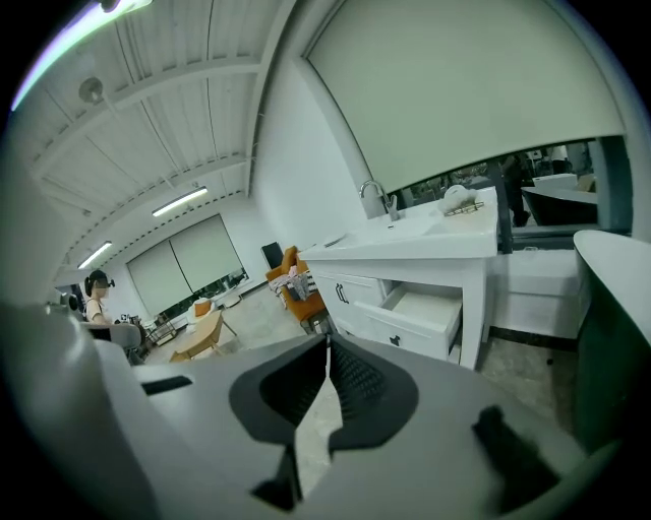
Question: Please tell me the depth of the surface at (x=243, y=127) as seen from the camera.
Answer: The depth is 188.7 cm.

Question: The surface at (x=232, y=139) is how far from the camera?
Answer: The depth is 203.5 cm.

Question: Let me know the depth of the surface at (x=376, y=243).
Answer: 43.8 cm.

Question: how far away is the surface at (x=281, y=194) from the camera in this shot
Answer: The camera is 229.6 cm from the surface at (x=281, y=194).

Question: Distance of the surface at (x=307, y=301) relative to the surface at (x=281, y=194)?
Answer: Roughly 177.0 cm.

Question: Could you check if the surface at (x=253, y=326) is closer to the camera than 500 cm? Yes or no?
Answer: Yes

